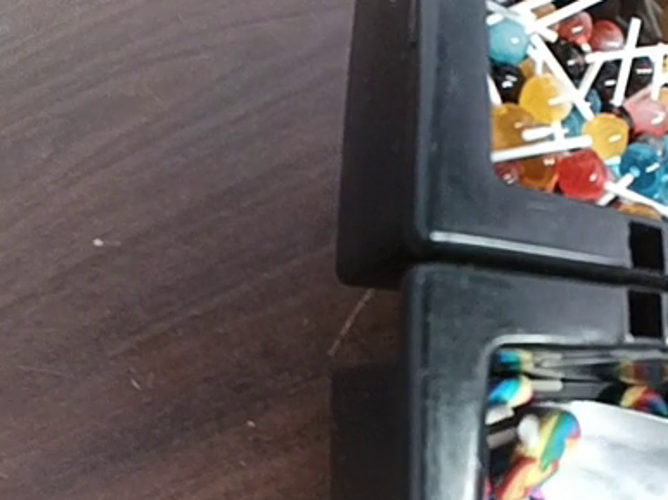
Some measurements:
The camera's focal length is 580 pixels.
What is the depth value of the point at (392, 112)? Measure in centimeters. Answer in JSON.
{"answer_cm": 8.3}
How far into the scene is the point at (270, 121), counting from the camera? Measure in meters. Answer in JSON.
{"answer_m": 0.227}
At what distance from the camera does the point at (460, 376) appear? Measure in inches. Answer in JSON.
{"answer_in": 2.5}
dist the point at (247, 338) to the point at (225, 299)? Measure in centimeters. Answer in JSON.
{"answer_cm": 1.7}
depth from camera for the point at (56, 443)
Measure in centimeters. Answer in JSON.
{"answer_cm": 19.3}
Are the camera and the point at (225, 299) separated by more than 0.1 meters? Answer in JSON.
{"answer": true}
